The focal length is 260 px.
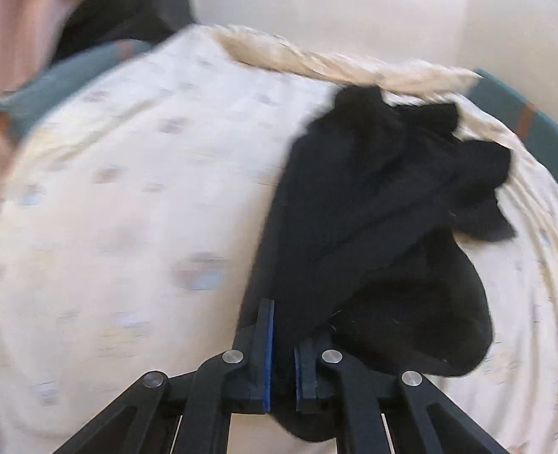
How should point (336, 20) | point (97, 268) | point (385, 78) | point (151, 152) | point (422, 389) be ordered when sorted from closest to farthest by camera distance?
point (422, 389) < point (97, 268) < point (151, 152) < point (385, 78) < point (336, 20)

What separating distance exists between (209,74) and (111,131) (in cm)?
35.8

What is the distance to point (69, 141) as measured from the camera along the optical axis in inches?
13.72

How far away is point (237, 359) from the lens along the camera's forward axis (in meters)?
0.077

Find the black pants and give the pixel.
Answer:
(376,222)

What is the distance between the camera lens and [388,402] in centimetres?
6.2

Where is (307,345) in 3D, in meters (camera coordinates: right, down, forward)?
(0.010, 0.043, 0.088)

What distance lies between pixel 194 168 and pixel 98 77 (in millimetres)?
441

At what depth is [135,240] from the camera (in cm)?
27.5

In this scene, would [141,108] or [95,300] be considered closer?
[95,300]

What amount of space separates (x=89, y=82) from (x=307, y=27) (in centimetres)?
110.6

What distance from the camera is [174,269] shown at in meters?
0.255

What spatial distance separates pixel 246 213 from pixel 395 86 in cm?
72.6

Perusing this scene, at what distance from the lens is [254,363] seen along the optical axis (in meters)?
0.079

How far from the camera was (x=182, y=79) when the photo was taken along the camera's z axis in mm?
591

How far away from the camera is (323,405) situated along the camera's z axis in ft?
0.212

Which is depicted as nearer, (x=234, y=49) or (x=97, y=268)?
(x=97, y=268)

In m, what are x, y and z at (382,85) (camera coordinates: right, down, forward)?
(0.326, -0.459, 0.697)
